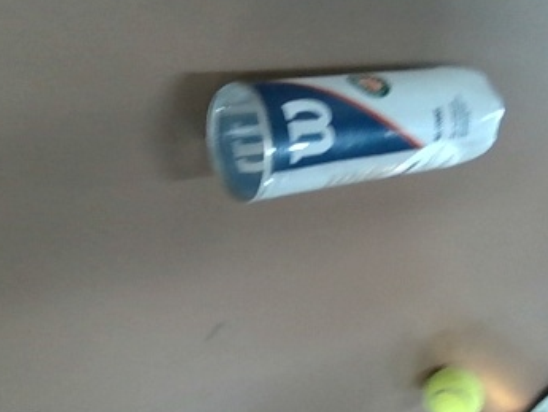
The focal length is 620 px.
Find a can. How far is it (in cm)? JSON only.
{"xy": [312, 132], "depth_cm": 37.3}
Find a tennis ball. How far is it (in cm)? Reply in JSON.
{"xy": [453, 390], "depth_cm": 72.9}
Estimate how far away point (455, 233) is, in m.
0.631
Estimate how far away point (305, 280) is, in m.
0.550
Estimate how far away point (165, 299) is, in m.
0.477
